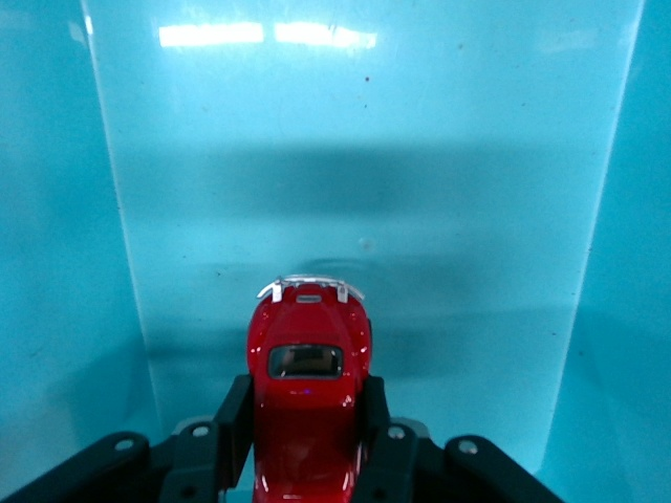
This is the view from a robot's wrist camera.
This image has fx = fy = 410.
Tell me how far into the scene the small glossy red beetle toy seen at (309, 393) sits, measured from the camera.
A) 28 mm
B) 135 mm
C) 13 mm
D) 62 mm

B) 135 mm

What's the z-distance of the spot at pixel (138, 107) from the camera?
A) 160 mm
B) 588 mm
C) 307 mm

A) 160 mm

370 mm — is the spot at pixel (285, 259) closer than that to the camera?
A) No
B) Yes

B) Yes

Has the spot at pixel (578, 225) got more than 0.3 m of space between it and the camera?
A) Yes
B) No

B) No

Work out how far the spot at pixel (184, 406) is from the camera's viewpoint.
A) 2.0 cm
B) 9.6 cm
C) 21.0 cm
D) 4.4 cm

C) 21.0 cm

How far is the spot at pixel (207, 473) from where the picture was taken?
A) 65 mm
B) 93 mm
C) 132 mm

B) 93 mm

